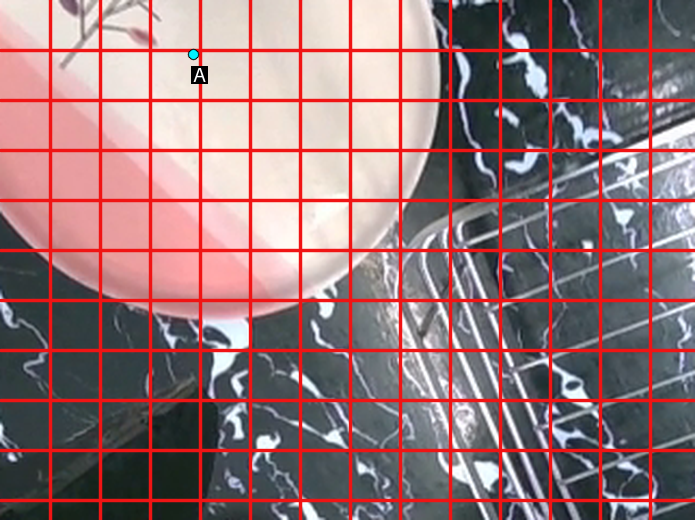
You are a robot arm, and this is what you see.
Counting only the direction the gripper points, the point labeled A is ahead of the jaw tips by 22.0 centimetres.
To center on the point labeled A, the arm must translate left.
